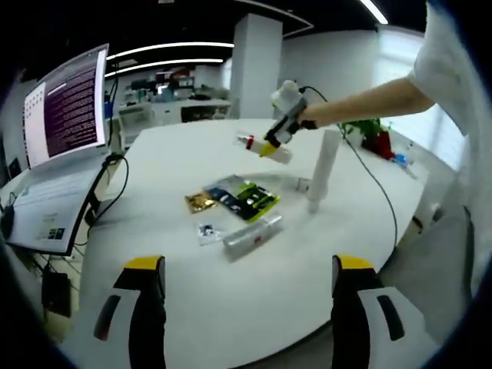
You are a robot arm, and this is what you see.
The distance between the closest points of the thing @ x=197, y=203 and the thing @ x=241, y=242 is 4.3in.
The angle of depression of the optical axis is 33°.
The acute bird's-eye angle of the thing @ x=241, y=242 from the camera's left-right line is 39°.
